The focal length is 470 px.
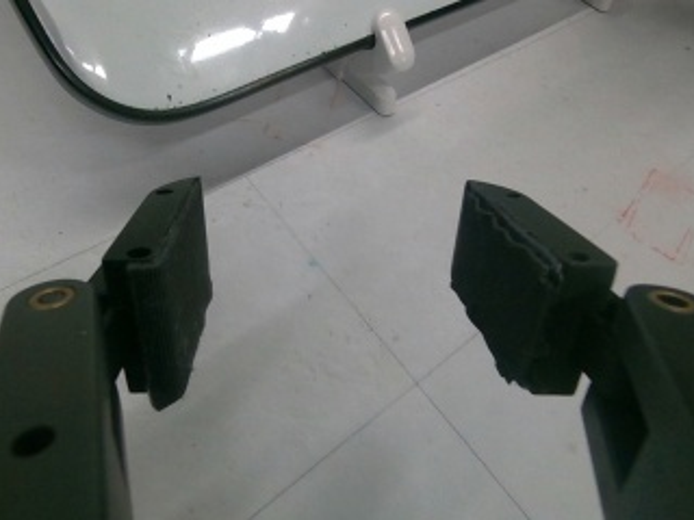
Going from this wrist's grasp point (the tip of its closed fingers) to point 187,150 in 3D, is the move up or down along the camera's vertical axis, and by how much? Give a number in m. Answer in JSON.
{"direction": "up", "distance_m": 0.037}

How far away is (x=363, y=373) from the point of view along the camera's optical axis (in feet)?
0.467

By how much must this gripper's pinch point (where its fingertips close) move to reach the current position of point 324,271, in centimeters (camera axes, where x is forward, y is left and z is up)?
(5.0, 0.3, -0.9)

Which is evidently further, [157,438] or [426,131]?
[426,131]

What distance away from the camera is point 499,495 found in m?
0.133

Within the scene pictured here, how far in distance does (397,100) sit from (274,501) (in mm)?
164

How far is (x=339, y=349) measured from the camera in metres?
0.144

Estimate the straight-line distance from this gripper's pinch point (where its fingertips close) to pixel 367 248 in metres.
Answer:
0.059

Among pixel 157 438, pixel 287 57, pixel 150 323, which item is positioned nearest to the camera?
pixel 150 323

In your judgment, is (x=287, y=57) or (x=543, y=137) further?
(x=543, y=137)

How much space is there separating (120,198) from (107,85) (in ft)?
0.135

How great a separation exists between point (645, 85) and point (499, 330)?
0.221m

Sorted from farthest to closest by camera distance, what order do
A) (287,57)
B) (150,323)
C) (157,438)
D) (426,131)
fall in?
(426,131) → (287,57) → (157,438) → (150,323)

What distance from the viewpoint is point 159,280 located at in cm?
7.4

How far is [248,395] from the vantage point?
0.433 ft

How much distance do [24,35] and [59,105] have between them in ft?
0.153

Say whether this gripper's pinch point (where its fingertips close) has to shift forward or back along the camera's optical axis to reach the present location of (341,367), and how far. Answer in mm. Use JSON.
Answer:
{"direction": "forward", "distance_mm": 34}

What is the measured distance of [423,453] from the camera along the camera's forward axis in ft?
0.439

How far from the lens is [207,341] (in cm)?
13.7

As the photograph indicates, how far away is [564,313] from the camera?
0.268ft

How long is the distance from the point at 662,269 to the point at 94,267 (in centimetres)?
20.3

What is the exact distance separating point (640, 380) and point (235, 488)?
0.096m

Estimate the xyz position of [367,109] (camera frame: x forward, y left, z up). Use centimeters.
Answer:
(20.2, -0.8, 6.4)

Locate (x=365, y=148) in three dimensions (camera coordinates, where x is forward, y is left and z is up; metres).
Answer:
(0.190, -0.007, 0.045)

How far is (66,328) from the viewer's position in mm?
65

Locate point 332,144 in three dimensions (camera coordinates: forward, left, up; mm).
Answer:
(188, 6, 46)
